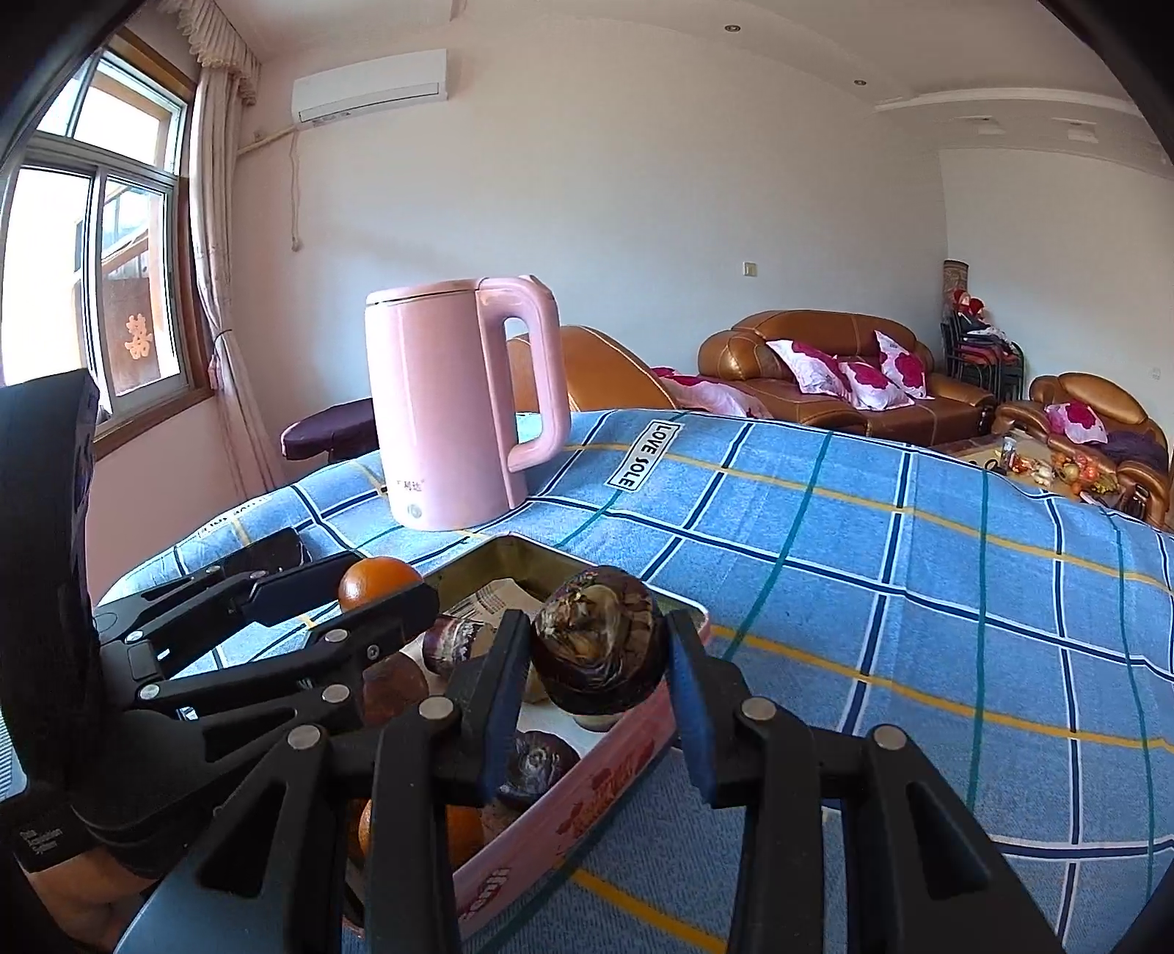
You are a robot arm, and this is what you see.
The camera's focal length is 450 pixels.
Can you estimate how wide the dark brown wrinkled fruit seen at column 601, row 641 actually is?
approx. 3.3 cm
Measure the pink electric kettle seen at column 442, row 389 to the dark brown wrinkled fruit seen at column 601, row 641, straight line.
approx. 30.0 cm
